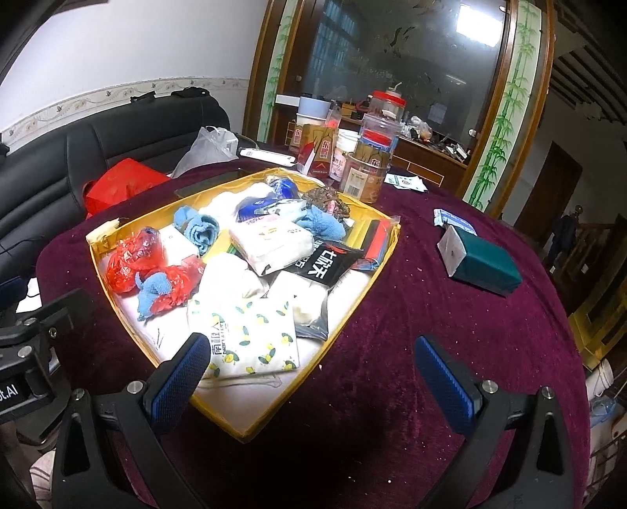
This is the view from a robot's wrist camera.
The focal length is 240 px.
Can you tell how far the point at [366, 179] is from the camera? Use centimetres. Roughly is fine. 41 centimetres
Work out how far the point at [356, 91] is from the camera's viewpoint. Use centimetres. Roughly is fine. 122 centimetres
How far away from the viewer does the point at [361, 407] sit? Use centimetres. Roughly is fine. 16 centimetres
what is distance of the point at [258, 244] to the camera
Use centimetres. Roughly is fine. 20 centimetres
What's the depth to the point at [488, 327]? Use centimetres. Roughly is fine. 26 centimetres
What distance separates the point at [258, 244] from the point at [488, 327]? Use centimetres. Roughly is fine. 31 centimetres
